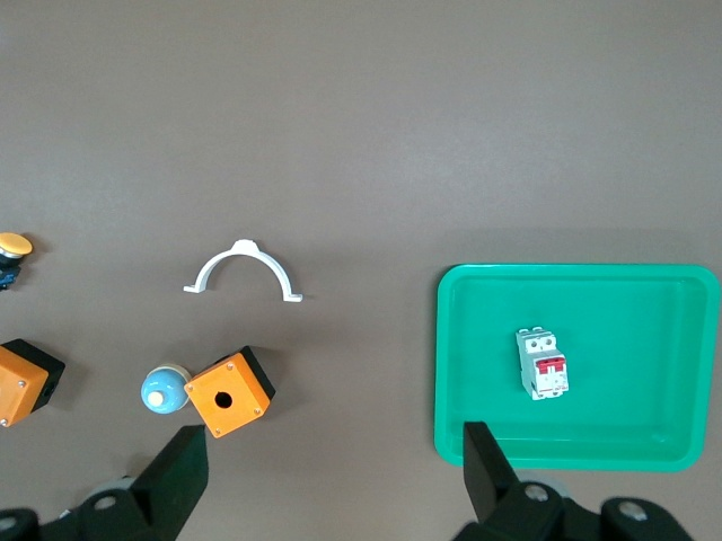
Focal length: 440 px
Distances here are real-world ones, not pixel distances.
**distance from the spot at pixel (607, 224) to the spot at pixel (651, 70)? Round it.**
Roughly 0.18 m

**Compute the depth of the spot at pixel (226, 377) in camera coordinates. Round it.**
Roughly 0.53 m

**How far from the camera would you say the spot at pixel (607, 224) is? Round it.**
Roughly 0.53 m

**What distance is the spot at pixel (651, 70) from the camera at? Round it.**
Roughly 0.50 m

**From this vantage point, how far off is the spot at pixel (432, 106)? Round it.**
Roughly 0.52 m

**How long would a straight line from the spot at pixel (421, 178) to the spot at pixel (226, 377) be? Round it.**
Roughly 0.34 m

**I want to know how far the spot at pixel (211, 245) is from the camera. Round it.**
Roughly 0.57 m

